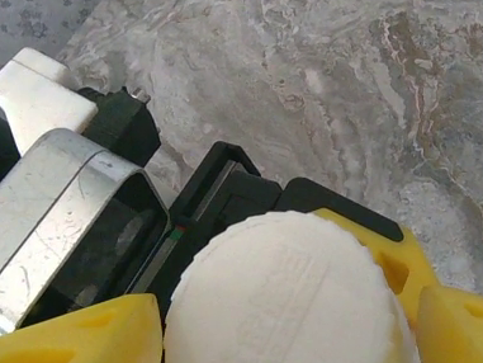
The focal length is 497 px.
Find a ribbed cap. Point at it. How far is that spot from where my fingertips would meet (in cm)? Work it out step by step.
Where the fingertips would meet: pixel (288, 313), depth ~ 9.3 cm
Ribbed cap: pixel (284, 330), depth ~ 7.9 cm
Forward = object depth - fingertip depth = 7.9 - 9.3 = -1.4 cm
Right of the fingertips ~ -0.1 cm
Down from the fingertips ~ -0.3 cm
Straight-line distance = sqrt(forward**2 + right**2 + down**2) = sqrt((-1.4)**2 + (-0.1)**2 + (-0.3)**2) = 1.4 cm
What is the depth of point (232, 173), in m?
0.17
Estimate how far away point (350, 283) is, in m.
0.08
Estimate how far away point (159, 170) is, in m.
0.48
